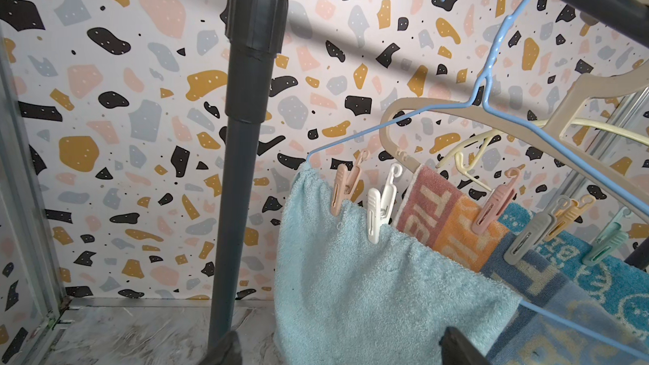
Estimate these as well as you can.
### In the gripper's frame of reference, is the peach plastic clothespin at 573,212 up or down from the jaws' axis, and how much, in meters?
Down: 0.079 metres

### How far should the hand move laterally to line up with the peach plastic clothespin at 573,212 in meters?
Right: 0.271 metres

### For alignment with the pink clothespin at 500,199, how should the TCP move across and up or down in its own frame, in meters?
Right: 0.164 metres / down: 0.048 metres

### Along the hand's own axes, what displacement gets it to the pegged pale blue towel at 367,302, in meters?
Right: 0.029 metres / down: 0.141 metres / forward: 0.142 metres

